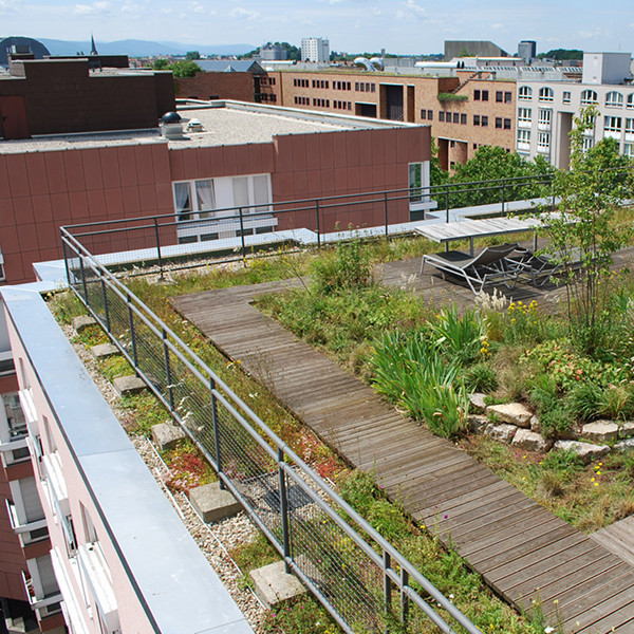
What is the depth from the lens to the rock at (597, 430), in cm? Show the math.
Opposite edges: (581, 429), (618, 431)
Actual span across the view ≈ 34.6 cm
Span in pixels = sqrt((618 - 581)^2 + (431 - 429)^2) = 37 px
Focal length ≈ 700 px
Depth = focal length * actual span / span in pixels = 700 * 34.6 / 37 = 654.6 cm
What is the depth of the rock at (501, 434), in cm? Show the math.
Opposite edges: (484, 432), (515, 432)
Actual span across the view ≈ 30.1 cm
Span in pixels = 515 - 484 = 31 px
Depth = focal length * actual span / span in pixels = 700 * 30.1 / 31 = 679.7 cm
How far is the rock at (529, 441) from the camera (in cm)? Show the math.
Opposite edges: (513, 435), (549, 446)
Actual span across the view ≈ 35.4 cm
Span in pixels = sqrt((549 - 513)^2 + (446 - 435)^2) = 38 px
Depth = focal length * actual span / span in pixels = 700 * 35.4 / 38 = 652.1 cm
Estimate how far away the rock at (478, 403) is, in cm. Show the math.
Opposite edges: (479, 392), (479, 411)
Actual span across the view ≈ 18.9 cm
Span in pixels = 411 - 392 = 19 px
Depth = focal length * actual span / span in pixels = 700 * 18.9 / 19 = 696.3 cm
